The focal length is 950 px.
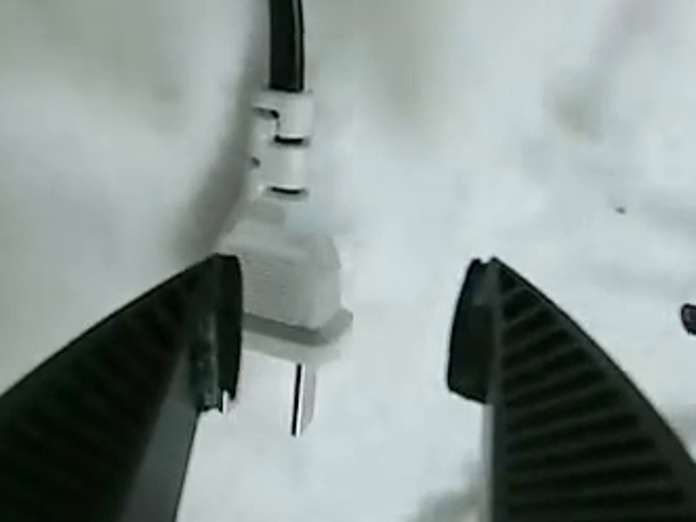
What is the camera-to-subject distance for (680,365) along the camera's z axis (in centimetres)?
16.7

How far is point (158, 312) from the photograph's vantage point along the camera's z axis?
0.119 meters

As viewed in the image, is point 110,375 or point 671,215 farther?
point 671,215

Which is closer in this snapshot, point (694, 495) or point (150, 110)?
point (694, 495)

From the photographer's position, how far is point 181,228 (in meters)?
0.149

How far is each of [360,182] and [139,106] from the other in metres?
0.035

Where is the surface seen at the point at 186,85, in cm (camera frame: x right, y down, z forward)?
(-2.4, -2.5, 13.6)

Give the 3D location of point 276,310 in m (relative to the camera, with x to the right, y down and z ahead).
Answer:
(-0.010, 0.007, 0.139)

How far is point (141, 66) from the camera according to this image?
0.441 feet

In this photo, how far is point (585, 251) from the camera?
15.5cm

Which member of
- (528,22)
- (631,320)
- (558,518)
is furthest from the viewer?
(631,320)

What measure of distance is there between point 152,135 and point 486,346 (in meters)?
0.058

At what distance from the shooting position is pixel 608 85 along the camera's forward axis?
0.140m

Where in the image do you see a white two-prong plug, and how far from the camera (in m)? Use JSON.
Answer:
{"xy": [291, 274], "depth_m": 0.137}

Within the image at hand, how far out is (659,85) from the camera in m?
0.141

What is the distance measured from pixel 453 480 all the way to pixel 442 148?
0.215 feet

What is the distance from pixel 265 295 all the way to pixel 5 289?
0.046 m

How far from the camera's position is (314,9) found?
13.1cm
